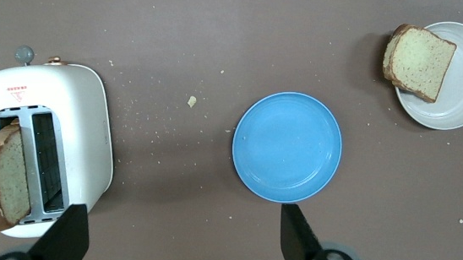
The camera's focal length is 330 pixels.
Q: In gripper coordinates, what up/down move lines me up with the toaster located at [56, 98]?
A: Up: 2.7 cm.
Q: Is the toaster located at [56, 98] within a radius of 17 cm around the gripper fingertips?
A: No.
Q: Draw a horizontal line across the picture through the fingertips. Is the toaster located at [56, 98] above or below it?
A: Above.
